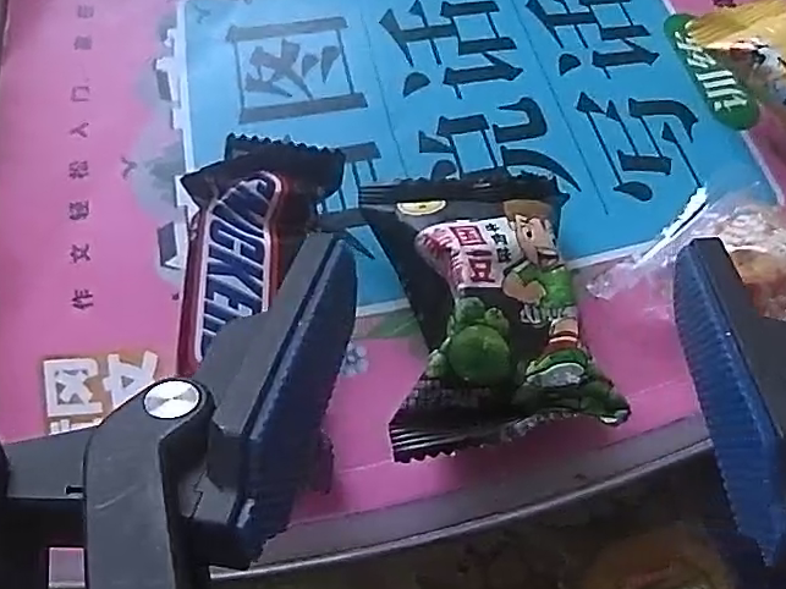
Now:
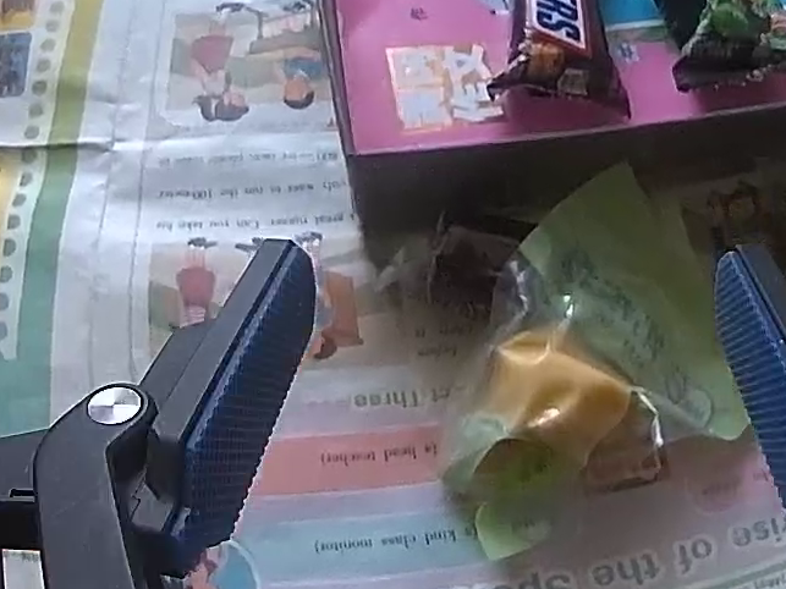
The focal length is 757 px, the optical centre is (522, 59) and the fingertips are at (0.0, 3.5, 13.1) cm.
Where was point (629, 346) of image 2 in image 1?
out of view
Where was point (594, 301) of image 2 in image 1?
out of view
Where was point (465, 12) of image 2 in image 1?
[141, 297]
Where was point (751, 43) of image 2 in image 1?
[509, 385]
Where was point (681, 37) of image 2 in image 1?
[428, 337]
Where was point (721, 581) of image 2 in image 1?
out of view
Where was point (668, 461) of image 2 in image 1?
out of view
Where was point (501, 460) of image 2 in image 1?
out of view
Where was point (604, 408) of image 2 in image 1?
out of view
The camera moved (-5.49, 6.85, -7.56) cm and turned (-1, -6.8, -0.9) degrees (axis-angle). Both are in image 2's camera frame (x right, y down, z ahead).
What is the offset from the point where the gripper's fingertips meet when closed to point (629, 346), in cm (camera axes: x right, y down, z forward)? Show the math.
Same point in image 1: out of view, so can't triangulate
Depth by eye ~ 17.1 cm
Right of the camera ~ 2.6 cm
Down from the camera ~ 6.9 cm
From the fingertips = (right, down, depth) - fingertips = (2.6, 6.9, 17.1) - (0.0, 3.5, 13.1) = (2.6, 3.4, 4.0) cm
Between the fingers? no
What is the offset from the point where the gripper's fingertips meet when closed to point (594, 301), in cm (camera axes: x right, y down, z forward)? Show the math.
Same point in image 1: out of view, so can't triangulate
Depth by eye ~ 17.4 cm
Right of the camera ~ 1.7 cm
Down from the camera ~ 5.8 cm
From the fingertips = (right, down, depth) - fingertips = (1.7, 5.8, 17.4) - (0.0, 3.5, 13.1) = (1.7, 2.3, 4.3) cm
Between the fingers? no
